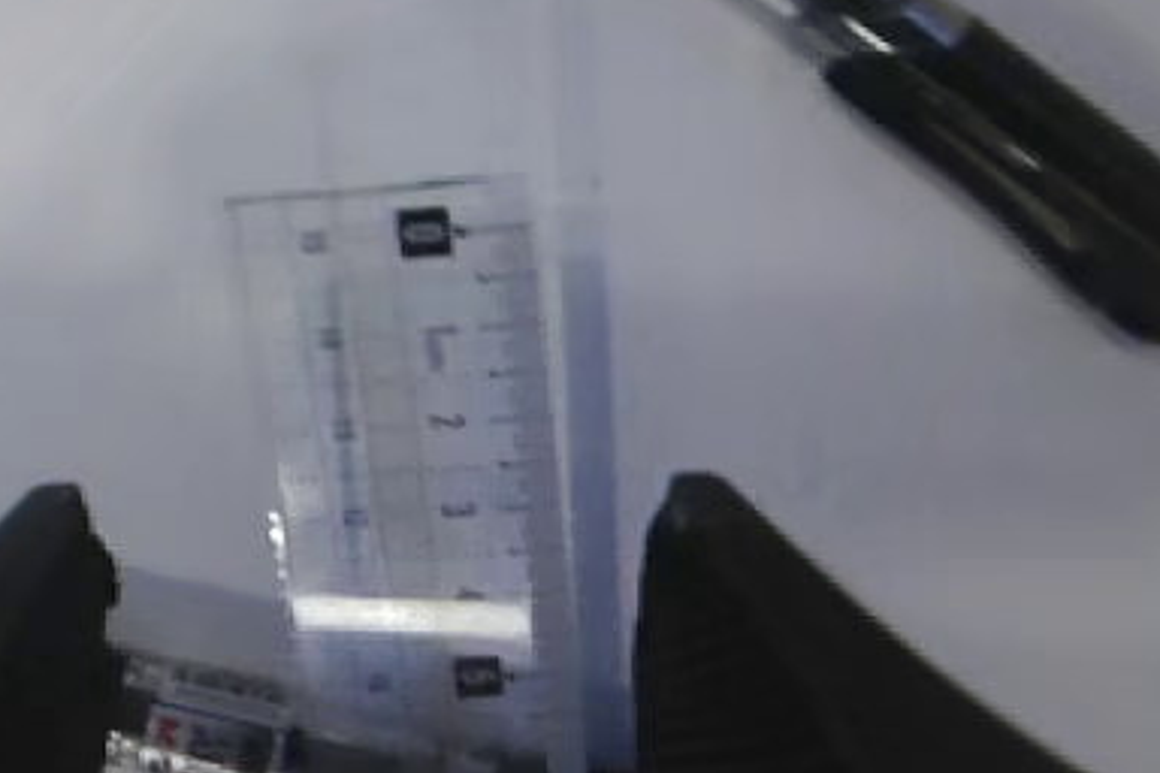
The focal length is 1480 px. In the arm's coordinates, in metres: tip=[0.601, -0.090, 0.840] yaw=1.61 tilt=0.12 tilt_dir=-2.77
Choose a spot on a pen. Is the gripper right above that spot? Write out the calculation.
Pen: pixel (158, 720)
Going straight down, the gripper lands at: (366, 384)
Offset right in the picture ≈ -0.024 m
Offset up in the picture ≈ -0.042 m
Picture right, in the arm's axes = (cos(yaw), sin(yaw)) = (cos(1.61), sin(1.61)) = (-0.039, 0.999)
Picture up, in the arm's axes = (-sin(yaw), cos(yaw)) = (-0.999, -0.039)
Move = offset right * picture right + offset up * picture up = -0.024 * (-0.039, 0.999) + (-0.042) * (-0.999, -0.039) = (0.043, -0.022) m
New position = tip + move = (0.601, -0.090) + (0.043, -0.022) = (0.644, -0.112) m
Length of the move = sqrt(0.043^2 + (-0.022)^2) = 0.048 m
Lined up (within 0.02 m)? 0.048 >= 0.02, so no
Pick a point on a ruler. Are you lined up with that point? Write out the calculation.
Ruler: pixel (424, 542)
Going straight down, the gripper lands at: (366, 384)
Offset right in the picture ≈ 0.005 m
Offset up in the picture ≈ -0.018 m
Picture right, in the arm's axes = (cos(yaw), sin(yaw)) = (cos(1.61), sin(1.61)) = (-0.039, 0.999)
Picture up, in the arm's axes = (-sin(yaw), cos(yaw)) = (-0.999, -0.039)
Move = offset right * picture right + offset up * picture up = 0.005 * (-0.039, 0.999) + (-0.018) * (-0.999, -0.039) = (0.018, 0.006) m
New position = tip + move = (0.601, -0.090) + (0.018, 0.006) = (0.619, -0.084) m
Length of the move = sqrt(0.018^2 + 0.006^2) = 0.019 m
Lined up (within 0.02 m)? 0.019 < 0.02, so yes
